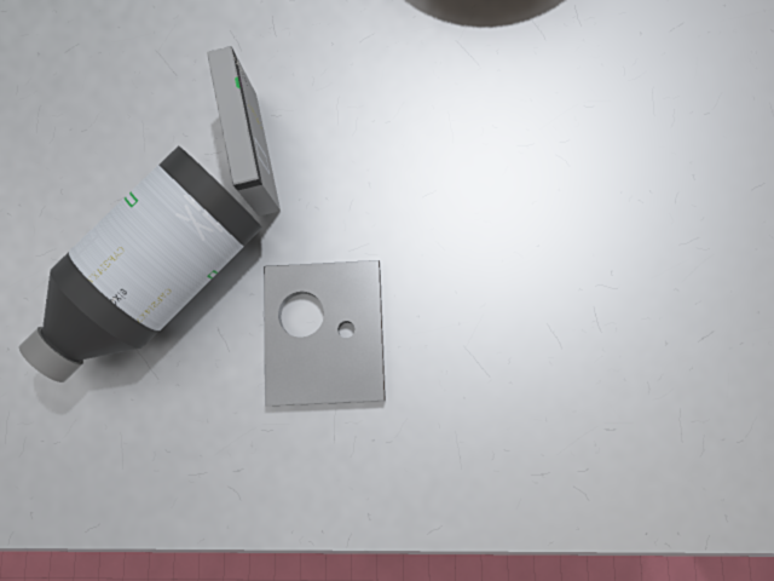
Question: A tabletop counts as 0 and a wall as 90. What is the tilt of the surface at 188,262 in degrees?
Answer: 54

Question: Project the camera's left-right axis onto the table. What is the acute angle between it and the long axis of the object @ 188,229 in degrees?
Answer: 46

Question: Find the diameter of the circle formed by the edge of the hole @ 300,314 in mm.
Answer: 26

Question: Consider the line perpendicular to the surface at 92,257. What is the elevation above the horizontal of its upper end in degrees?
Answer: 76

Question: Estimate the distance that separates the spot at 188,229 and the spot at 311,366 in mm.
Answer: 100

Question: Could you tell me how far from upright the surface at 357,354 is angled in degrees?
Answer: 90

